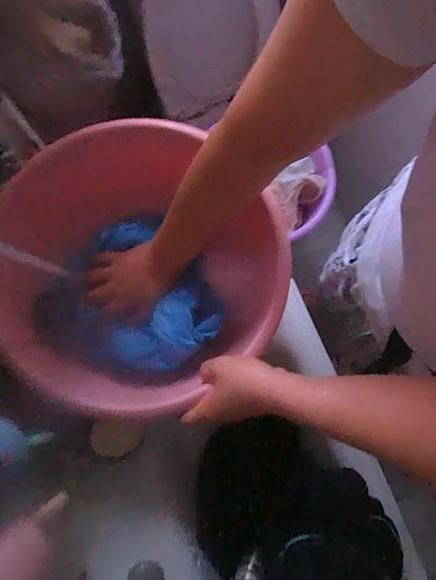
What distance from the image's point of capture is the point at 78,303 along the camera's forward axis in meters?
0.448

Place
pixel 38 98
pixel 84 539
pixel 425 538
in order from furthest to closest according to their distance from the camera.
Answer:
pixel 38 98 → pixel 84 539 → pixel 425 538

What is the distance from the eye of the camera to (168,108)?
944 millimetres

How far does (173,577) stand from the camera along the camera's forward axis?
434mm

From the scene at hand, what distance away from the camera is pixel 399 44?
6.75 inches

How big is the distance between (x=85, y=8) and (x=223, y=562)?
39.55 inches

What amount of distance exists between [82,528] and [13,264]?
367 millimetres

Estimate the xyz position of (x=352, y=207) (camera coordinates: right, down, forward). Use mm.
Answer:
(322, -196, 762)

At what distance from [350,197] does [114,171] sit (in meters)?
0.543

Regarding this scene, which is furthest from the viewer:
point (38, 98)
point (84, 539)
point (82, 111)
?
point (82, 111)

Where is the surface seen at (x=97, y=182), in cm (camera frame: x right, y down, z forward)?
(-16.4, -14.9, 46.4)

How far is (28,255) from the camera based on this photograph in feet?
1.454

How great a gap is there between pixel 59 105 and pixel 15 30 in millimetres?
178

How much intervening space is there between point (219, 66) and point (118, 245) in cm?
71.2

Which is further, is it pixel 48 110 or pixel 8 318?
pixel 48 110

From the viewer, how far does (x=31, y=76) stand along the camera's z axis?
0.731 meters

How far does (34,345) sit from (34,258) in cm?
11.2

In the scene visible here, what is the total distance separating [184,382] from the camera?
0.430 meters

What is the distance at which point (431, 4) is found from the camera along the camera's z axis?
0.151 m

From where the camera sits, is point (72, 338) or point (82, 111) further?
point (82, 111)

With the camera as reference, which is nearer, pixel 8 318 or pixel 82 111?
pixel 8 318

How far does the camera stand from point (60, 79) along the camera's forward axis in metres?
0.762

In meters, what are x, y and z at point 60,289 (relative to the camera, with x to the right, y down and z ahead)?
(-0.205, -0.001, 0.449)
